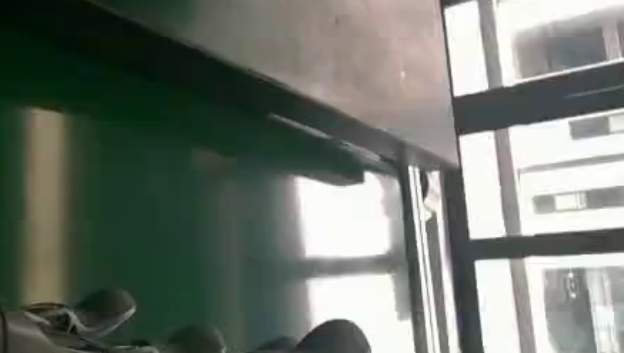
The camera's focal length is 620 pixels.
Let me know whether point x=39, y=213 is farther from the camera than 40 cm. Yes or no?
No.
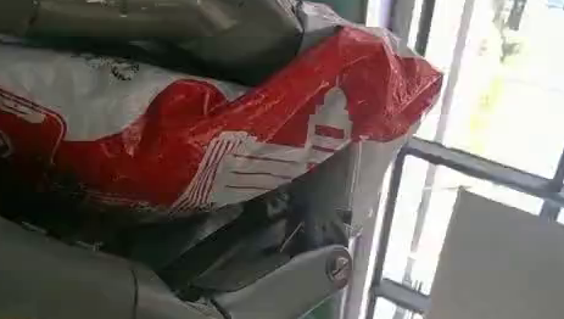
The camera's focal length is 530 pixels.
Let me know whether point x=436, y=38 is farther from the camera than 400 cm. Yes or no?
No.
